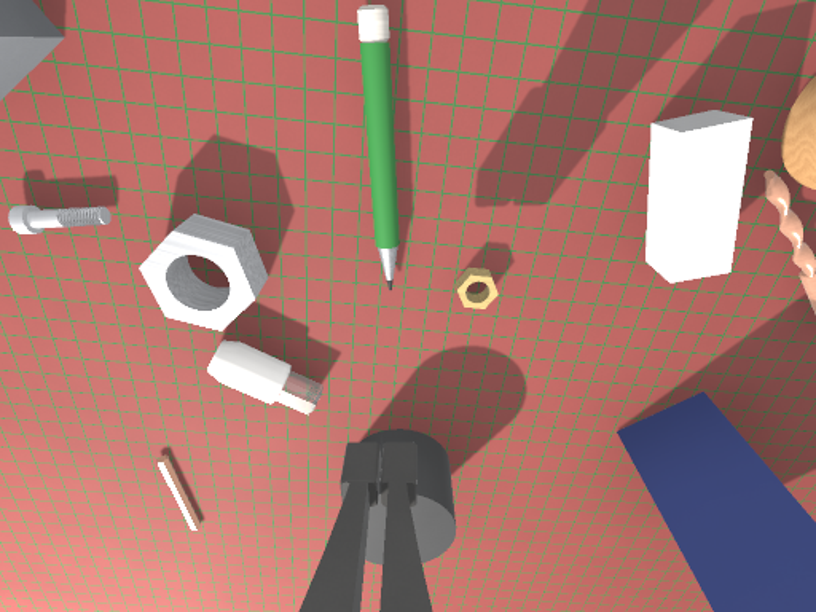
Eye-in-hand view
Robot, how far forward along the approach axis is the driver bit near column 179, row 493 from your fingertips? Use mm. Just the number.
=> 41
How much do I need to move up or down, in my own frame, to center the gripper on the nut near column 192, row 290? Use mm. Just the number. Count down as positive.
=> -36
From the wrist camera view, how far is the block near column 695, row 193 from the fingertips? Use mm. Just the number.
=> 121
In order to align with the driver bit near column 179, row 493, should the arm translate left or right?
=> left
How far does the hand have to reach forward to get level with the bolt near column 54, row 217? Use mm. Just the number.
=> 40
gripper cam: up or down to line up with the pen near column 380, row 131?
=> up
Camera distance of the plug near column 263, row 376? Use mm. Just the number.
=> 174
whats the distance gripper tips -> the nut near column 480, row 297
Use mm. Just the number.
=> 65
